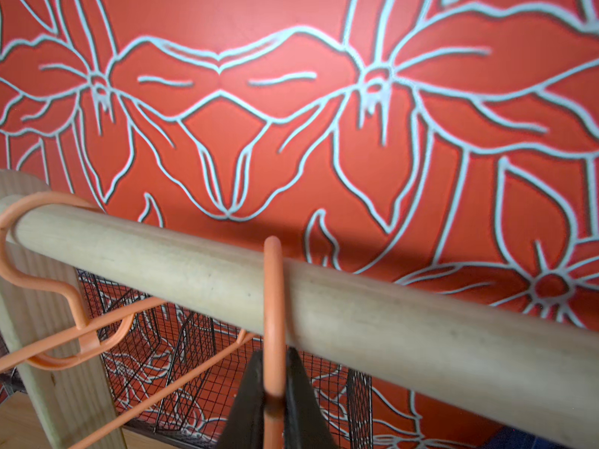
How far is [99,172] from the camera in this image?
36.5cm

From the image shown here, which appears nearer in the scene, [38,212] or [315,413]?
[315,413]

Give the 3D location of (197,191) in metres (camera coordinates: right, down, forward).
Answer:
(-0.149, -0.045, 0.350)

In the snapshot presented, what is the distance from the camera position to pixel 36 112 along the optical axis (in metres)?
0.346

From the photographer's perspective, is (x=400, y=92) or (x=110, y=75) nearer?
(x=400, y=92)

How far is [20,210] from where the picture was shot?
0.124 m

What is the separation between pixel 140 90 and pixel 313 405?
385 millimetres

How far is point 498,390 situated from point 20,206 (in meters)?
0.217

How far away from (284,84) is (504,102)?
22.1 cm

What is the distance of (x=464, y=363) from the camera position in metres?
0.075

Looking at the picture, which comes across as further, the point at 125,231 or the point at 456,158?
the point at 456,158

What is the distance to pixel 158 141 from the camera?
332 millimetres

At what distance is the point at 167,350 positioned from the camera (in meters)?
0.494

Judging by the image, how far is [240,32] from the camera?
10.70 inches

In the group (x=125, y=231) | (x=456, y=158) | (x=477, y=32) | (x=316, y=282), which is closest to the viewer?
(x=316, y=282)

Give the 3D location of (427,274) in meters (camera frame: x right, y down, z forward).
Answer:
(0.162, 0.059, 0.344)

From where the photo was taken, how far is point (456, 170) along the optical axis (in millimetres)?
294

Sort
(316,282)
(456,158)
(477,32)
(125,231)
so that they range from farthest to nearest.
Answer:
(456,158) > (477,32) > (125,231) > (316,282)

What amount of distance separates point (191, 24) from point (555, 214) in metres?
0.446

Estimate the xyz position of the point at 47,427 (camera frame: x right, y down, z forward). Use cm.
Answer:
(-19.9, 15.0, 18.3)

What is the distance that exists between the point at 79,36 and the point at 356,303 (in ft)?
1.478

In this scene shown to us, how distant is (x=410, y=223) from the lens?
1.059 feet

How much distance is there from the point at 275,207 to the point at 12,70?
435 millimetres
